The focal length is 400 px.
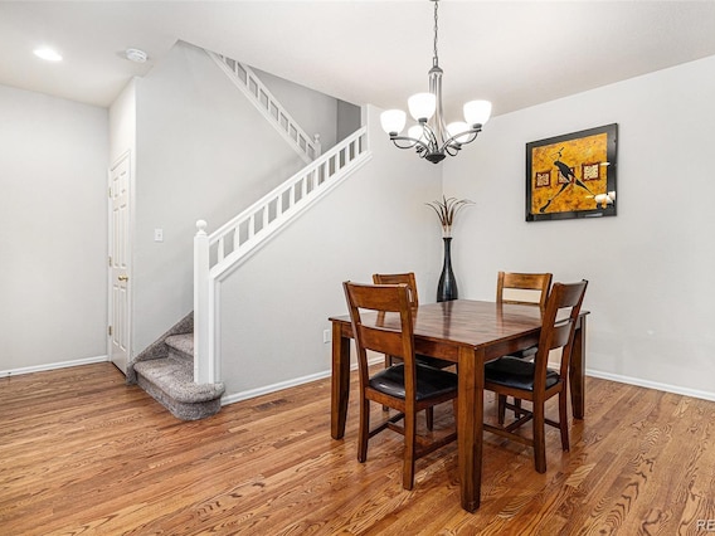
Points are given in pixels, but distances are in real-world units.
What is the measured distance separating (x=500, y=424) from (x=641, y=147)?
8.50ft

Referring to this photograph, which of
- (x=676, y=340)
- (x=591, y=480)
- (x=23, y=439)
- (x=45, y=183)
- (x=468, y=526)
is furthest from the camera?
(x=45, y=183)

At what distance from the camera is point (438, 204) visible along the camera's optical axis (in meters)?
4.71

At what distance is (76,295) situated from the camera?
13.1 feet

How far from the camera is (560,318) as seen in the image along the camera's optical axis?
2.10 m

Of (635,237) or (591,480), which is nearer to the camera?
(591,480)

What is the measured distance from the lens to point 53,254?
388 cm

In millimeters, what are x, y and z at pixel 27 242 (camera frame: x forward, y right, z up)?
(3766, -2998, 235)

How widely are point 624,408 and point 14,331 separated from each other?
16.7ft

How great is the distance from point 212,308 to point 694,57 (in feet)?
13.2

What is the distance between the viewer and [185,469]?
2.05 meters

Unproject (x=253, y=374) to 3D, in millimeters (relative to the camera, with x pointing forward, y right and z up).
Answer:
(3110, -795, -819)

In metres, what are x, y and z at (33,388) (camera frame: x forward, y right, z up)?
(3.35, -2.62, -0.97)

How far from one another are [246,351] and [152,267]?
118 centimetres

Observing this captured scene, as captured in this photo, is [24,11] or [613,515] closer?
[613,515]

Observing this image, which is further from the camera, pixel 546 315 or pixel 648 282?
pixel 648 282

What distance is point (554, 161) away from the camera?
12.2 feet

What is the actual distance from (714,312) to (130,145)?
191 inches

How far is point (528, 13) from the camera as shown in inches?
94.7

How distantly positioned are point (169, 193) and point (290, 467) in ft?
8.54

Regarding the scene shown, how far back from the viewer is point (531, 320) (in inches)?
85.2

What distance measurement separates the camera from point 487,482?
6.15 feet

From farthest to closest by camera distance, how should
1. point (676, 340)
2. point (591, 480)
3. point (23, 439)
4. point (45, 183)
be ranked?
1. point (45, 183)
2. point (676, 340)
3. point (23, 439)
4. point (591, 480)
